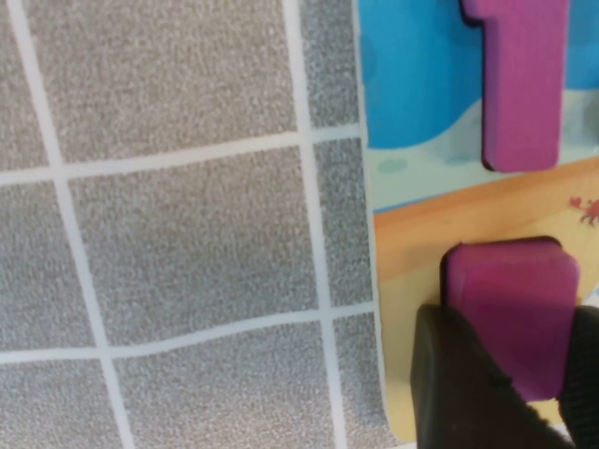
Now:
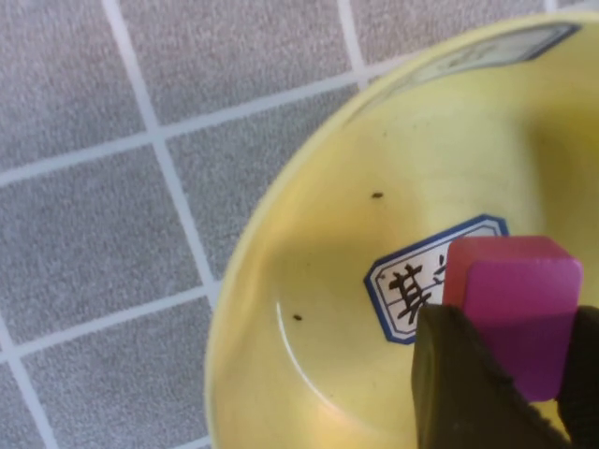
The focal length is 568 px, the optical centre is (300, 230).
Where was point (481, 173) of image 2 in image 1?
out of view
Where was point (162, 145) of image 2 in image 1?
out of view
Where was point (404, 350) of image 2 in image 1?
out of view
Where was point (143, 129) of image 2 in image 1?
out of view
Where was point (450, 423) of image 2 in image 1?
on the gripper
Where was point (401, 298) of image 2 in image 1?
out of view
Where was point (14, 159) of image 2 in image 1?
out of view
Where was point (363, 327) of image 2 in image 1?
out of view
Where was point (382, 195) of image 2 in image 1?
out of view
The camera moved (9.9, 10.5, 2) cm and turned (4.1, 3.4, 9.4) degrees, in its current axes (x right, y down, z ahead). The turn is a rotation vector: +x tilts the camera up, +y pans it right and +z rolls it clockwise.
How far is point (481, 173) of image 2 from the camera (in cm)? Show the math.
Match in image 1: out of view, so can't triangulate
Depth ≈ 13.6 cm
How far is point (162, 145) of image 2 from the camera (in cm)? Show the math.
Match in image 1: out of view, so can't triangulate
Depth ≈ 12.7 cm
